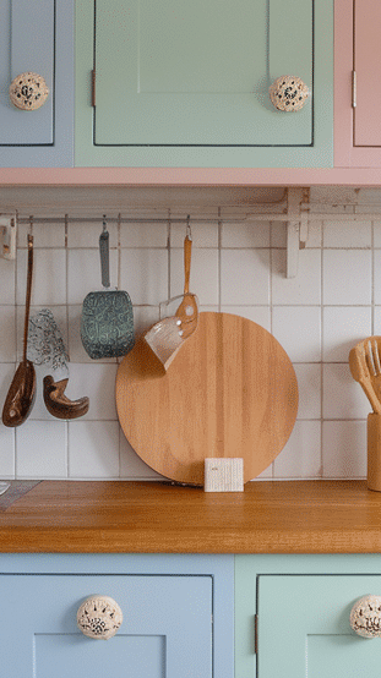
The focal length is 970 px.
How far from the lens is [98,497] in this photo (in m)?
1.77

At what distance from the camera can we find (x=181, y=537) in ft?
4.71

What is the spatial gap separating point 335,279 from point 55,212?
1.92ft

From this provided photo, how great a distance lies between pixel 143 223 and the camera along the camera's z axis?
1.99 metres

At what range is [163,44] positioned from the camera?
5.44 ft

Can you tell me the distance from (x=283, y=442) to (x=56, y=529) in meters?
0.63

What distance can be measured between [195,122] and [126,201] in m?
0.34

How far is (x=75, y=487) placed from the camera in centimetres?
190

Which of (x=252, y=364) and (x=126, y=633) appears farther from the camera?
(x=252, y=364)

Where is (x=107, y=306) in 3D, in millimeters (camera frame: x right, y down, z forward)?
(-162, -62, 1905)

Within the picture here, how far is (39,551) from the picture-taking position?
4.77 ft

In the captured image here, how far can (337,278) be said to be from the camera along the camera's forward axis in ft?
6.54

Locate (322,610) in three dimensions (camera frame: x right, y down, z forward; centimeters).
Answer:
(20, 41, 144)

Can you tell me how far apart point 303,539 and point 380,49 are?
2.73ft

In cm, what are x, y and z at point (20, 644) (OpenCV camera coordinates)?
(-26, 46, 146)

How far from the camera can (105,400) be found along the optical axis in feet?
6.52

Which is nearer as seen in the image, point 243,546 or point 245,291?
point 243,546

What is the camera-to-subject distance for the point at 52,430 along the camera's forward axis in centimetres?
199

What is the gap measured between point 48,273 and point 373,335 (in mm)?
675

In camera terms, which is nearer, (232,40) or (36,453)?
(232,40)

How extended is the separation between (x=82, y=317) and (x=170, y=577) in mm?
643
